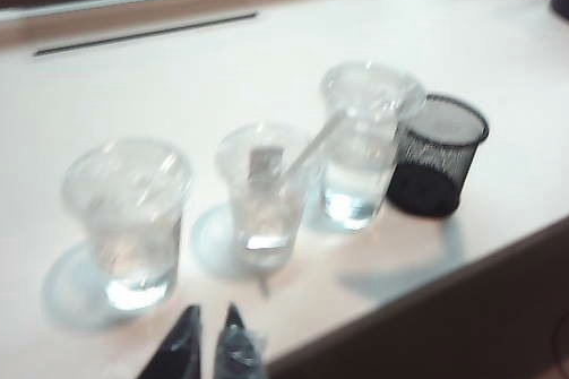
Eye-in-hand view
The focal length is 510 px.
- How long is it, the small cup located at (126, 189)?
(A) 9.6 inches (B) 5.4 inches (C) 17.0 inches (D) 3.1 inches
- (B)
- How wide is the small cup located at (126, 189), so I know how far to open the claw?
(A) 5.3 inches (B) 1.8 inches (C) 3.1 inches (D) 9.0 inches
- (C)
